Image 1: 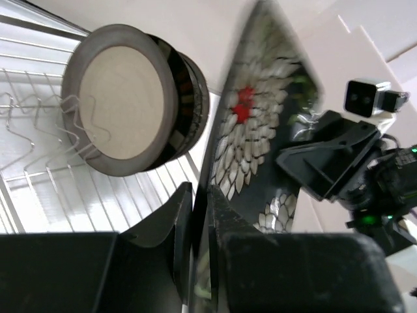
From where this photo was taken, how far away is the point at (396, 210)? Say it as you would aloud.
Thirteen inches.

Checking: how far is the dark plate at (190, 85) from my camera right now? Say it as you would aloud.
Fifteen inches.

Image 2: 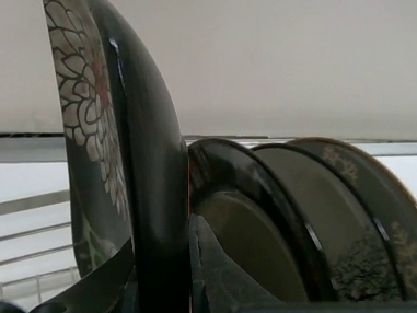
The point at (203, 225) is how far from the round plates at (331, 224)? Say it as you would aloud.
Four inches.

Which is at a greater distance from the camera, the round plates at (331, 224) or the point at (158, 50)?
The point at (158, 50).

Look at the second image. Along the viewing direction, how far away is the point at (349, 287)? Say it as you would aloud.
Seven inches.

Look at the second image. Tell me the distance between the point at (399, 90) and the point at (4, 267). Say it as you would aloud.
Nineteen inches.

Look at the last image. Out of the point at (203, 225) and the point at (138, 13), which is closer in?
The point at (203, 225).

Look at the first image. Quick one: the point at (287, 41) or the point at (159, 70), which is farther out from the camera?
The point at (159, 70).

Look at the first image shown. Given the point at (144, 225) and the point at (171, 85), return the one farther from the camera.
The point at (171, 85).

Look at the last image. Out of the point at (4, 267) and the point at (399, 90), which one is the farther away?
The point at (399, 90).

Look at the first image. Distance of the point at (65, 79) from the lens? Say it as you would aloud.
Sixteen inches.

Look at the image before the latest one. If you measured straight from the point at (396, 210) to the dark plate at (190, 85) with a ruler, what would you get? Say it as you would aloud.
Thirteen inches.

